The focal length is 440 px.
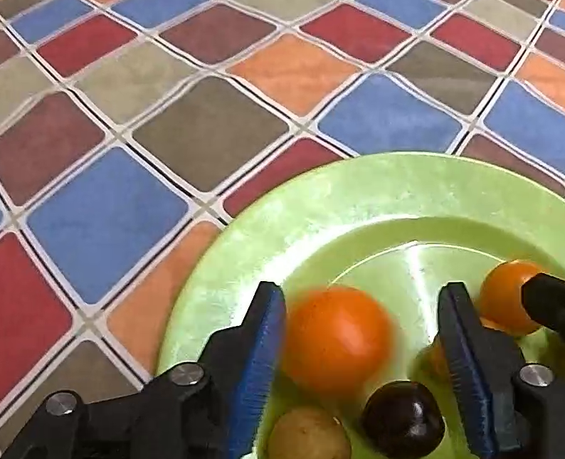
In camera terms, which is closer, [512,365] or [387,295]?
[512,365]

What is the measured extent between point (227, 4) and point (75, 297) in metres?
0.26

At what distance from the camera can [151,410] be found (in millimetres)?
73

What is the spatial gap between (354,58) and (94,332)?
9.18 inches

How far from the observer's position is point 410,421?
0.421 feet

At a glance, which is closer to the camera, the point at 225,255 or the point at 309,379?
the point at 309,379

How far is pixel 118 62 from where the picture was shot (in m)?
0.27

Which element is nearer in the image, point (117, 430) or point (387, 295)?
point (117, 430)

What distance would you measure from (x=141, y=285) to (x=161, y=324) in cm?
2.1

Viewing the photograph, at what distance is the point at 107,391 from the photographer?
0.16 meters

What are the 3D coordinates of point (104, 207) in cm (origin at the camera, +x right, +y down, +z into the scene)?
(-8.9, -0.9, 20.6)

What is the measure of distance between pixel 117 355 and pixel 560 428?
0.517 ft

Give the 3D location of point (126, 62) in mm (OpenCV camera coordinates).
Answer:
(-112, -110, 274)

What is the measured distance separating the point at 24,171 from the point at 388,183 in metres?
0.20

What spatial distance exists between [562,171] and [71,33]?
37.3 cm

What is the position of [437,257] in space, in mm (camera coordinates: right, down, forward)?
(68, 14, 186)

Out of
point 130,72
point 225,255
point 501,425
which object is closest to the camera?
point 501,425

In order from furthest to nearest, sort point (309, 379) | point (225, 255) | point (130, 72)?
point (130, 72), point (225, 255), point (309, 379)

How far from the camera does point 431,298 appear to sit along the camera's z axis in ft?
0.58

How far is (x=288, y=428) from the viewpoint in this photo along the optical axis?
4.95 inches

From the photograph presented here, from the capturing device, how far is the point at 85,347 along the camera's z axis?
166 mm

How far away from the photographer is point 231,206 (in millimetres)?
208

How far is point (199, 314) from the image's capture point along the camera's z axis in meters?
0.16
